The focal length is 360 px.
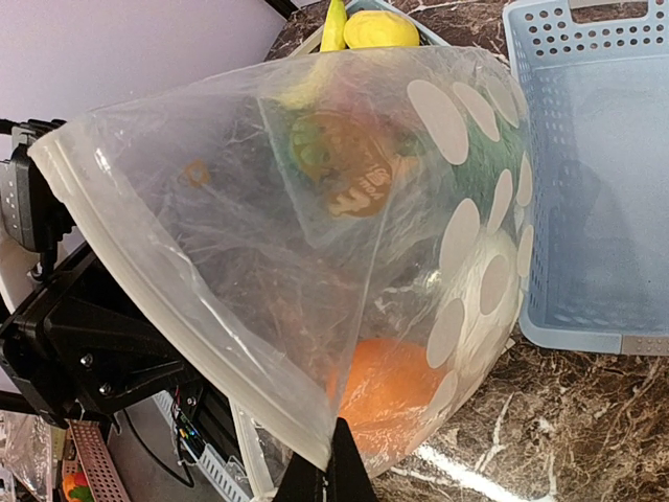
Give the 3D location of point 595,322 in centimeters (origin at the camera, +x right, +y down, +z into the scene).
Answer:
(20.6, 5.4, 21.5)

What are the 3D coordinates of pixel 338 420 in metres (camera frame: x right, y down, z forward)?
(0.004, 0.045, 0.089)

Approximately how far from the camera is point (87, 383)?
13.5cm

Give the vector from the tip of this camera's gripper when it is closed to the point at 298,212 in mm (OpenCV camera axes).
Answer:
(-7, -62, 3)

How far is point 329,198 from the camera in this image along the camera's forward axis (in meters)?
0.101

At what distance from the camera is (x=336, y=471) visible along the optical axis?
0.067 m

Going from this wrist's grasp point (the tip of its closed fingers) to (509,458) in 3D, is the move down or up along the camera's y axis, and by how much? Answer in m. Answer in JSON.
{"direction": "down", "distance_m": 0.112}

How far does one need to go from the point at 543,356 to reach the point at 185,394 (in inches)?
18.74

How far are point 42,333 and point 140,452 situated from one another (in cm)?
59.3

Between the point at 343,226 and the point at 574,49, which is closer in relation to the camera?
the point at 343,226

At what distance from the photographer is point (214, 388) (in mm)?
458

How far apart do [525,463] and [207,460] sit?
40.6 cm

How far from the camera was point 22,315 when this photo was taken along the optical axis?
0.122 m

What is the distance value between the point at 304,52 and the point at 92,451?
881 millimetres

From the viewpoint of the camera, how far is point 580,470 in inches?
7.36

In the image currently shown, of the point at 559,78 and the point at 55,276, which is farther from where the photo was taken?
the point at 559,78

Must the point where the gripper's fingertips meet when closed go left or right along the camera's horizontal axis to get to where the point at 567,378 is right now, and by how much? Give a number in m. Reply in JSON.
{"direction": "right", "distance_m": 0.186}

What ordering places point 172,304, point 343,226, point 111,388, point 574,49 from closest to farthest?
point 172,304 → point 343,226 → point 111,388 → point 574,49

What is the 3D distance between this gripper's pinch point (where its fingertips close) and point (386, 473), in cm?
24.9

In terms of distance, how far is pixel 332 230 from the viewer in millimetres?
101

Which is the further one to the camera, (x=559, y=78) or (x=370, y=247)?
(x=559, y=78)

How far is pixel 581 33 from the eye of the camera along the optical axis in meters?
0.233

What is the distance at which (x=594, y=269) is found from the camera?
0.226 m

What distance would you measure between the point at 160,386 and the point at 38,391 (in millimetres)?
62

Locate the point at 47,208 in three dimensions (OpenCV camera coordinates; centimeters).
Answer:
(-11.9, -1.8, 12.1)

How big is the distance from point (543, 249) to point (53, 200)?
0.301m

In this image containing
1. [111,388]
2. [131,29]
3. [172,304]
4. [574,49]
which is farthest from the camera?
[131,29]
